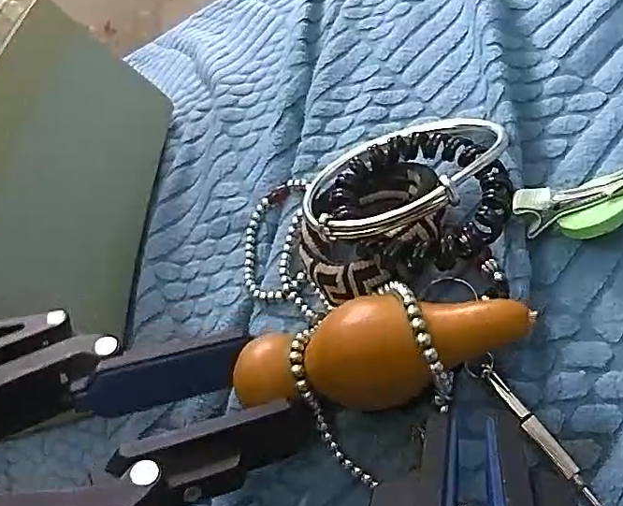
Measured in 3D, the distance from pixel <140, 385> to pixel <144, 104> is 17.2 centimeters.
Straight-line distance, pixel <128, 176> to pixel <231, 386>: 13.6 centimeters.
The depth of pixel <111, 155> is 26.1 centimeters.
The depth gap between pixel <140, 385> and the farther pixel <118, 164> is 10.1 centimeters.
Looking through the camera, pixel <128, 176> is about 26.8 centimeters away.
